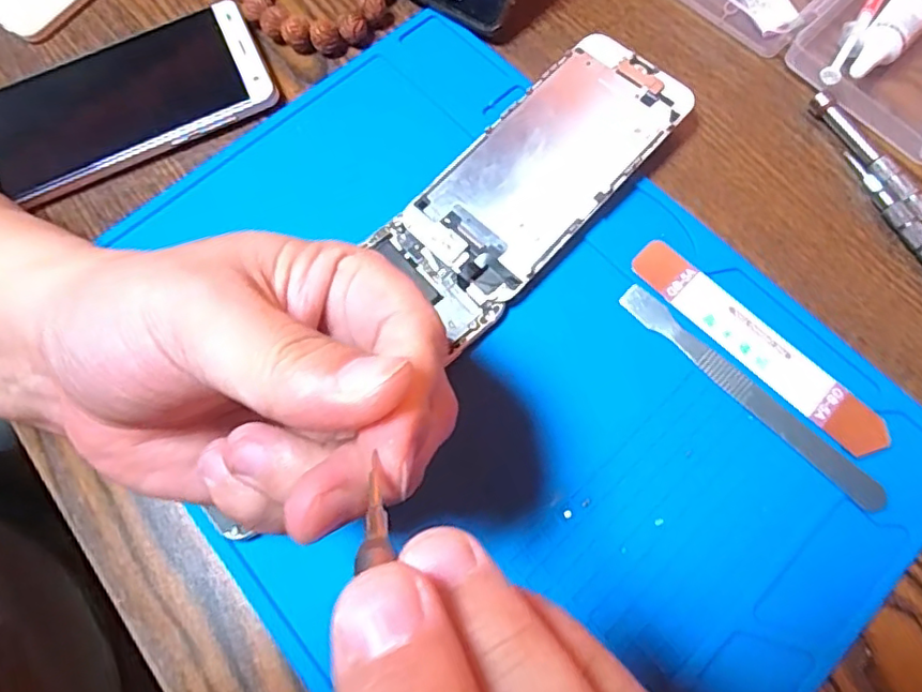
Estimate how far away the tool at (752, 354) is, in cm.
25.5
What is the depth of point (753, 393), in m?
0.246
